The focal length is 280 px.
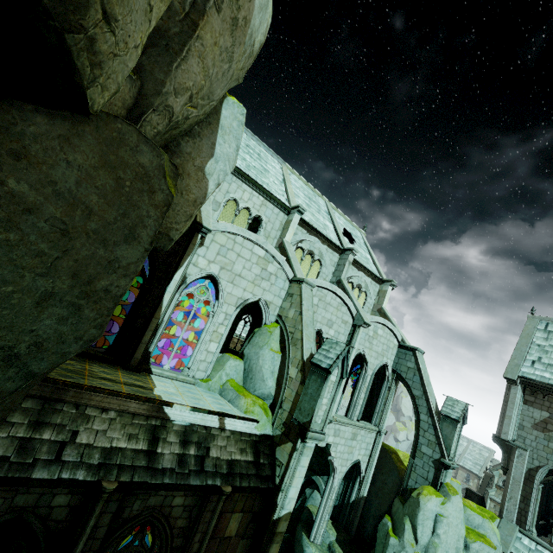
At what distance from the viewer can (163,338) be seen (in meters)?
27.0

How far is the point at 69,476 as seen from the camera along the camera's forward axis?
6.68 metres

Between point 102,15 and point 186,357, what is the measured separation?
26.3m

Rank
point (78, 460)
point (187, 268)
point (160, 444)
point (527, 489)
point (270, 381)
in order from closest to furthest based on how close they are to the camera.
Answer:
point (78, 460), point (160, 444), point (187, 268), point (270, 381), point (527, 489)

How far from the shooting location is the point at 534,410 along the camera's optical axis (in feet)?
59.5

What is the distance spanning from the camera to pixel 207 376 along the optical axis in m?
12.7

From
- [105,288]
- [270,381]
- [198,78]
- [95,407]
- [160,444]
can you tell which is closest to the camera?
[105,288]

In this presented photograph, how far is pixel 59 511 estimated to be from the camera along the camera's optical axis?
668 cm

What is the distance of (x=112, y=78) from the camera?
3.55 metres

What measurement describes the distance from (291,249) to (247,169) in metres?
5.88

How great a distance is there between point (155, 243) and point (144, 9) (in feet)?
16.4

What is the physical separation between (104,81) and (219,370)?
11501 mm

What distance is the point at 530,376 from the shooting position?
18625 millimetres

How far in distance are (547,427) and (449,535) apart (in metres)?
9.37

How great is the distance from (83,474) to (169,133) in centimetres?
858

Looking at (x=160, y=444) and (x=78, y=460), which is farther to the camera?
(x=160, y=444)

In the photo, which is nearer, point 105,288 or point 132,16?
point 132,16

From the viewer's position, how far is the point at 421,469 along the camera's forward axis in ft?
55.0

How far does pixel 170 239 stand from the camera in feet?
25.2

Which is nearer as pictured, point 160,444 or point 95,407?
point 95,407

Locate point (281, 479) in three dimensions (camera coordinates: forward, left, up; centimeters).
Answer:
(1006, -17, -741)

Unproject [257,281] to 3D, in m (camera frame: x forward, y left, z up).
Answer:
(13.90, 0.98, -0.24)

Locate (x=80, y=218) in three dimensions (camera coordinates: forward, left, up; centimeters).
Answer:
(416, 294, 88)
